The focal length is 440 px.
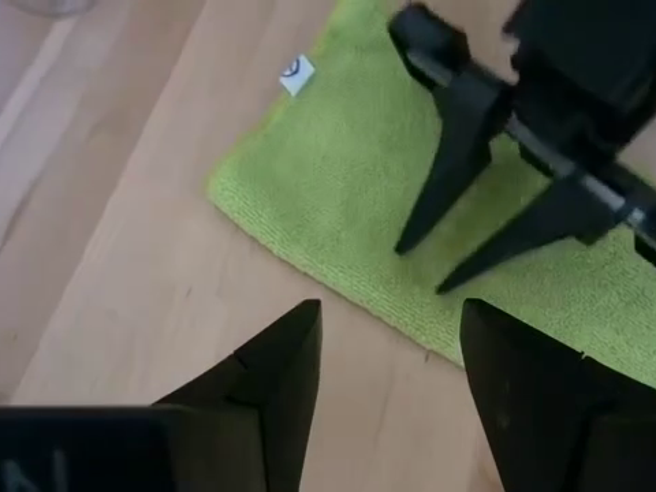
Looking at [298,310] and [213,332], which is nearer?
[298,310]

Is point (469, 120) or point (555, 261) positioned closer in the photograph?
point (469, 120)

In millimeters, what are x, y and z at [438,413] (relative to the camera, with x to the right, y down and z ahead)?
(56, 84, 219)

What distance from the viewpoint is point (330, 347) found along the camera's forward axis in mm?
233

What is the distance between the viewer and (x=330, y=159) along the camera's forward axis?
266 millimetres

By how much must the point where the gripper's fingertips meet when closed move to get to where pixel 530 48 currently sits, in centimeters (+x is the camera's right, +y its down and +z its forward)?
(6.3, -9.6, 5.8)

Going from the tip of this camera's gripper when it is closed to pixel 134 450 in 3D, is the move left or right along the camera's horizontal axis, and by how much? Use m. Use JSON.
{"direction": "left", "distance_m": 0.031}

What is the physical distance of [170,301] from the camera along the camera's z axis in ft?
0.810

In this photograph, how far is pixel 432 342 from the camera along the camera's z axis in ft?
0.752

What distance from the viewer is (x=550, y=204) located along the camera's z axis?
0.593 feet

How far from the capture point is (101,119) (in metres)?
0.285

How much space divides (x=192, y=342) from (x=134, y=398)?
0.040 metres

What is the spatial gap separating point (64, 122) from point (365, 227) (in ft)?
0.665

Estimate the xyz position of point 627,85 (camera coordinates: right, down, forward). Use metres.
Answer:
(0.105, -0.056, 0.148)

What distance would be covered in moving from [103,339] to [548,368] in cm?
23.7

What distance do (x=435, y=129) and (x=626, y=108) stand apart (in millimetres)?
119

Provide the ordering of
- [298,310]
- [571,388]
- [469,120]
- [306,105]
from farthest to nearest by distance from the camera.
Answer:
[306,105] > [469,120] > [298,310] > [571,388]

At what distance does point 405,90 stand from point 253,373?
245 millimetres

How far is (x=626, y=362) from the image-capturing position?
0.219 meters

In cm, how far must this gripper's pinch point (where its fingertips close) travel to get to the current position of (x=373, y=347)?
12.8

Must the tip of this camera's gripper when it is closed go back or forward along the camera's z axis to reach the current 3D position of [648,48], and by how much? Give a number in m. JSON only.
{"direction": "forward", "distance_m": 0.030}

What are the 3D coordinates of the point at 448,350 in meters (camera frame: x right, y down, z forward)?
(0.063, 0.055, 0.227)

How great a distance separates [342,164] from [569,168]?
0.127m

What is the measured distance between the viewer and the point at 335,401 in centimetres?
22.5

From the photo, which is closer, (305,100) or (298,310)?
(298,310)

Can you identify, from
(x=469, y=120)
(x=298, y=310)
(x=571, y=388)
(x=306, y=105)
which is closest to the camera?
(x=571, y=388)

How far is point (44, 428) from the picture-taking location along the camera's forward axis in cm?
3.6
